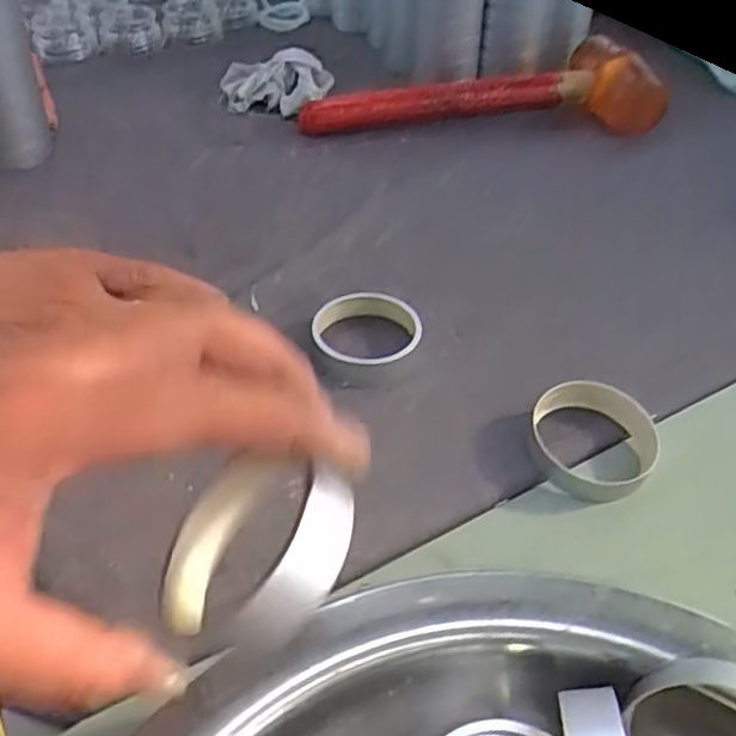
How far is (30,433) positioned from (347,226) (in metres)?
0.369

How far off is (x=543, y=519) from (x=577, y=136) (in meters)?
0.350

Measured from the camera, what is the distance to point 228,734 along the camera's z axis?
251 mm

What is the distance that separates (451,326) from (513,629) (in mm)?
235

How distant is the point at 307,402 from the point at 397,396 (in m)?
0.210

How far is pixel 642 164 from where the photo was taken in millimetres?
605

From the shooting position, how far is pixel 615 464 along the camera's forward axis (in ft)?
1.343

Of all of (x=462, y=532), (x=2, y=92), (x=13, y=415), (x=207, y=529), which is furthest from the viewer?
(x=2, y=92)

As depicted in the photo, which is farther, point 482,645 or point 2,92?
point 2,92

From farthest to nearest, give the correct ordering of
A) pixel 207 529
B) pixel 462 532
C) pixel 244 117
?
pixel 244 117
pixel 462 532
pixel 207 529

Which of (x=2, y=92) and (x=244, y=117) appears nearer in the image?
(x=2, y=92)

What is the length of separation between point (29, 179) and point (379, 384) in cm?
35.5

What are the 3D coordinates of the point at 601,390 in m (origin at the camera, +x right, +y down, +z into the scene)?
(0.126, 0.012, 0.414)

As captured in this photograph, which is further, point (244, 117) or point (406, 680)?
point (244, 117)

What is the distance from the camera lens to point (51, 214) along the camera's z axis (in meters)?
0.627

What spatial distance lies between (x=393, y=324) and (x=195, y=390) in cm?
28.3

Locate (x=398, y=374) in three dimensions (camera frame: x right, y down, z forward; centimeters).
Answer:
(1.7, 0.4, 43.6)

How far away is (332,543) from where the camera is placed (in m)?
0.226

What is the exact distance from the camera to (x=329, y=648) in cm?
27.0

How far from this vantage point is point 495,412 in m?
0.423

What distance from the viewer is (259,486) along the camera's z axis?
0.268 meters

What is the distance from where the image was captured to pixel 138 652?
0.681ft

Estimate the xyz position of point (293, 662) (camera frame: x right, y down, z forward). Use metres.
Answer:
(-0.026, 0.102, 0.266)
